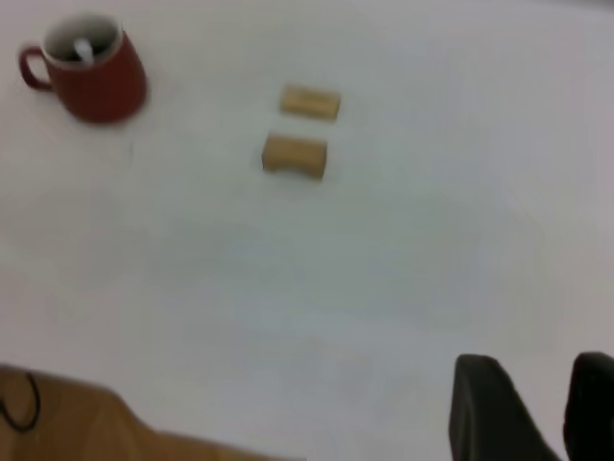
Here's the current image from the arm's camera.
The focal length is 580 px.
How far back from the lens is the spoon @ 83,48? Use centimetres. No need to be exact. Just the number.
60
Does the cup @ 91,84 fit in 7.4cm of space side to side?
no
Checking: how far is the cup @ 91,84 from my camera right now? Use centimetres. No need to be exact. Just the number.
58
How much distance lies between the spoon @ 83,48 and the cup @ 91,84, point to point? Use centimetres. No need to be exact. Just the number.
5
